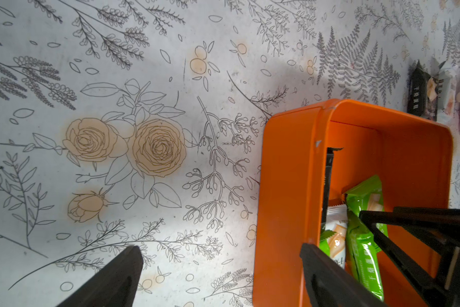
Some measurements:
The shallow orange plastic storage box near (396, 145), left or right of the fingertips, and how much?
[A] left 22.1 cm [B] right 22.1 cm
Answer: B
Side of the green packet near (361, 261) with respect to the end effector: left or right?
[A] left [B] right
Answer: B
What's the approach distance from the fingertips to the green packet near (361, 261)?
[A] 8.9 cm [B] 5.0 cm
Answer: B
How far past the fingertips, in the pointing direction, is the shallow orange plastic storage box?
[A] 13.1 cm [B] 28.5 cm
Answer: A
